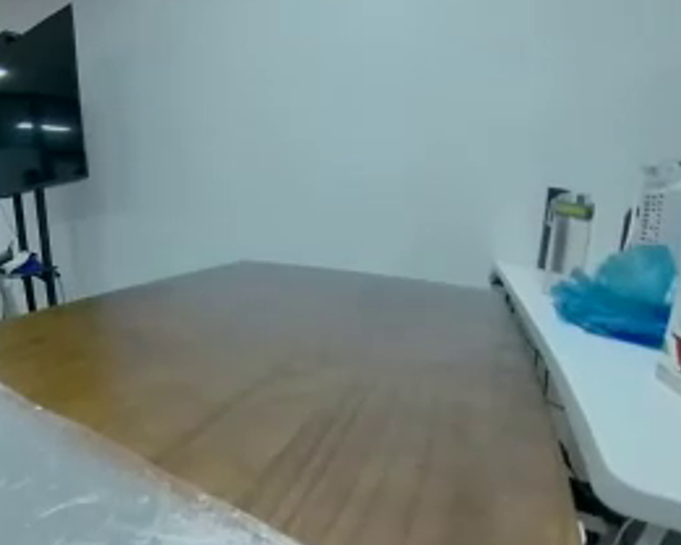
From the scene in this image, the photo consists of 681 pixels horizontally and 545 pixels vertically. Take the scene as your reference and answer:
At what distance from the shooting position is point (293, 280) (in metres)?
0.743

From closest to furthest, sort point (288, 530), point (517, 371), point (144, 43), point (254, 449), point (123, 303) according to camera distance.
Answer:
point (288, 530) < point (254, 449) < point (517, 371) < point (123, 303) < point (144, 43)

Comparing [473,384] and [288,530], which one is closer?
[288,530]

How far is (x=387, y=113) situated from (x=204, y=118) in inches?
26.27

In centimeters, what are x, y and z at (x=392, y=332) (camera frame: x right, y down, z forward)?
(6.0, 6.6, 47.3)

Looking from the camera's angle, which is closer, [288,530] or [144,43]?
[288,530]

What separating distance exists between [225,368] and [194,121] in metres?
1.418

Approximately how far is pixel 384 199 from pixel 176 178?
81.8 cm

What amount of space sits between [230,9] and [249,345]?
1.463 meters

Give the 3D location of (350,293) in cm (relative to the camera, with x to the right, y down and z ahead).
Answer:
(1.7, 3.3, 66.5)

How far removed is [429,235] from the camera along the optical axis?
1317 millimetres

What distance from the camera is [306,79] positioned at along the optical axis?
4.410ft

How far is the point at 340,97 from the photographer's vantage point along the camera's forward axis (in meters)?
1.327

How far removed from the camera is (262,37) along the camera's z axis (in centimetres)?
135.4

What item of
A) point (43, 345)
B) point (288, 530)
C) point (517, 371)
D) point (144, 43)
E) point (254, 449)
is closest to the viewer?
point (288, 530)

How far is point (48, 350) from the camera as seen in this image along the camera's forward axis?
0.981ft

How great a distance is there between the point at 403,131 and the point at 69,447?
1290 mm

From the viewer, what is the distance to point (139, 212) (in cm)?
160.6

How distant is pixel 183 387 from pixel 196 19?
160.5cm

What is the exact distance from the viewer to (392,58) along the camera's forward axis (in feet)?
4.152

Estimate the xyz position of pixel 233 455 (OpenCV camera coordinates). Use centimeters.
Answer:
(-5.3, 10.0, 19.7)

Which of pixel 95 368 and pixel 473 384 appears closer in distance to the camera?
pixel 95 368

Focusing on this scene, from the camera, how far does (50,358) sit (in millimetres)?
282
